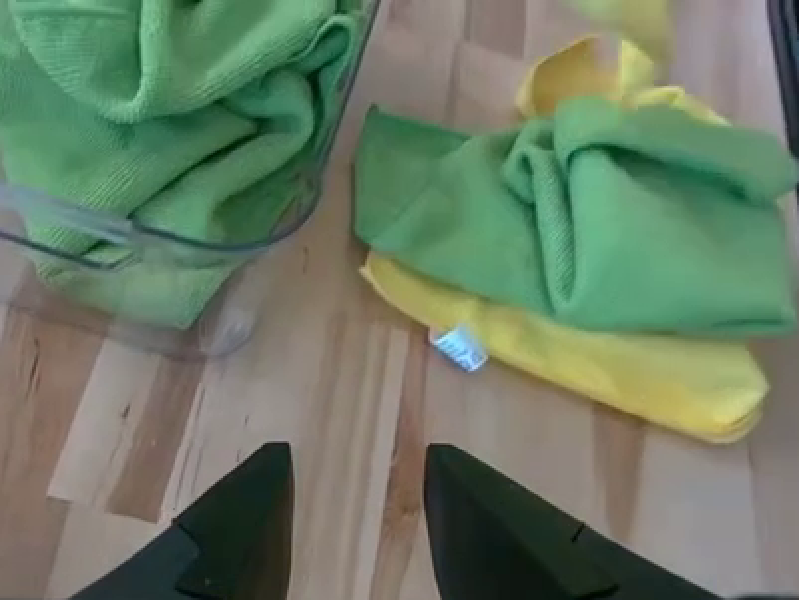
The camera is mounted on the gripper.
<question>the spot where the green microfiber towel @ (592, 216) is: what camera-relative move (left/right, up/down, forward/back) gets the yellow cloth @ (686, 381) there? Use centimeters. Positive means right and down and forward.</question>
<answer>-5.1, -7.1, -1.8</answer>
<question>Is the green microfiber towel @ (592, 216) too wide for gripper fingers that max out at 20 cm? Yes or no?</question>
<answer>No</answer>
